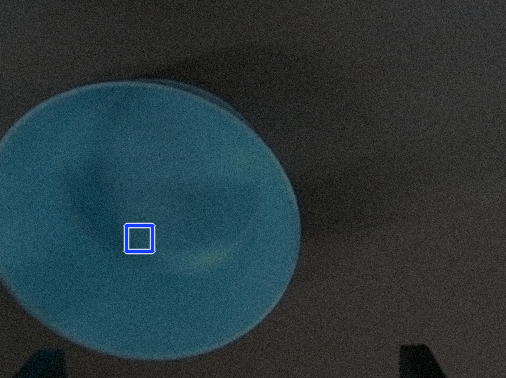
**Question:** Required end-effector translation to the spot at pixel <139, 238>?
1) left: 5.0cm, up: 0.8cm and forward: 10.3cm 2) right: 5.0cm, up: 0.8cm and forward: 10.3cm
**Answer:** 1

